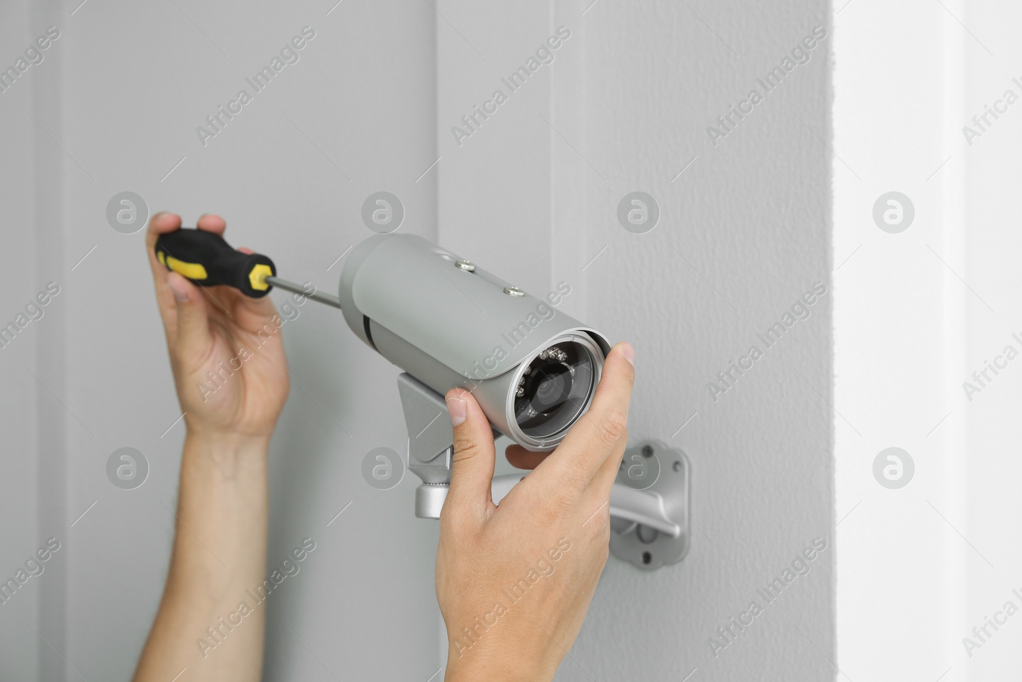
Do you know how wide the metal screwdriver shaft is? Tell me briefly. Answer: I'd say 0.6 centimetres.
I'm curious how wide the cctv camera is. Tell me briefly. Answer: 8.0 centimetres
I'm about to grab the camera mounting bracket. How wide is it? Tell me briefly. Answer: Approximately 6.6 centimetres.
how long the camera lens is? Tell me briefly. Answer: Roughly 6.5 centimetres at its longest.
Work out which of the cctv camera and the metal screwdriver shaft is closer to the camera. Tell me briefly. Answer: The cctv camera.
